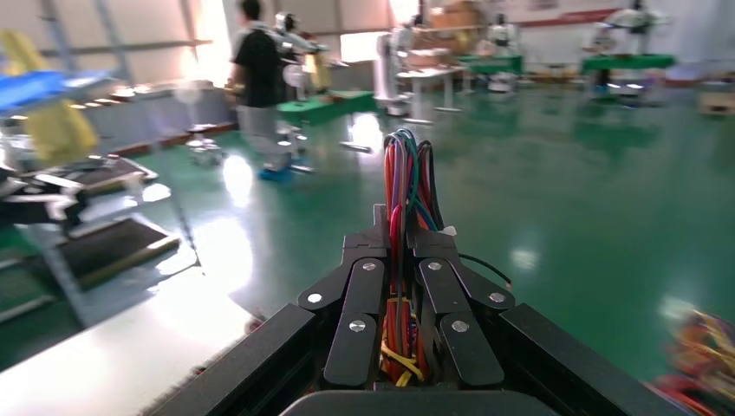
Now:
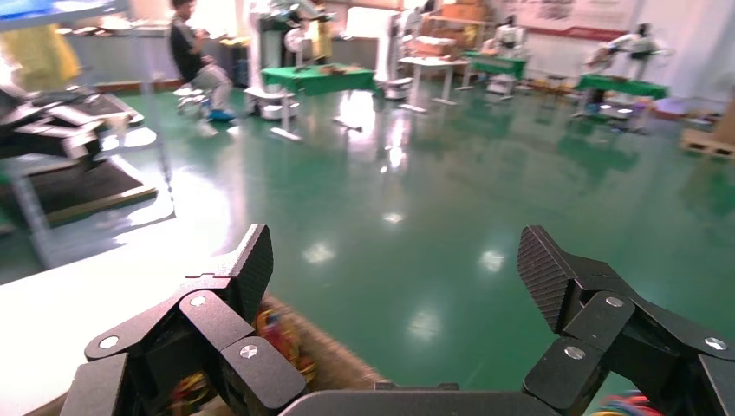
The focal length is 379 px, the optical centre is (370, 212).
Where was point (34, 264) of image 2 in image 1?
[73, 327]
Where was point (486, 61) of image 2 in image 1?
[483, 62]
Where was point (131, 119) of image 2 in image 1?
[145, 177]
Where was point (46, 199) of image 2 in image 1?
[77, 265]
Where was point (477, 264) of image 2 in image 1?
[508, 265]
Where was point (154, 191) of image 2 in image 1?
[176, 242]
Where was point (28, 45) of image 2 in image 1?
[49, 125]
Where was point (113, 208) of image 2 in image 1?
[139, 264]
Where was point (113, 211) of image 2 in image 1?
[139, 267]
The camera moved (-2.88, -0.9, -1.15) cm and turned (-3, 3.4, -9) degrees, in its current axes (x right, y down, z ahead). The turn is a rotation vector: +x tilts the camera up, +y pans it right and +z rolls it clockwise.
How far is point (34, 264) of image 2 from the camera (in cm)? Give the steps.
Match in image 1: (73, 327)
Lens distortion: small
Without the rotation = (73, 327) rotated by (3, -3.4, 9) degrees = (25, 260)
Disparity in x = 25 − 34 = -9 px, too small to triangulate
Depth ≈ 187.3 cm
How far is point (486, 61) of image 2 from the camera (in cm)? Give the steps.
Match in image 1: (483, 62)
Lens distortion: small
Without the rotation = (483, 62) rotated by (3, -3.4, 9) degrees = (485, 60)
Disparity in x = 485 − 486 = -1 px, too small to triangulate
Depth ≈ 643.5 cm
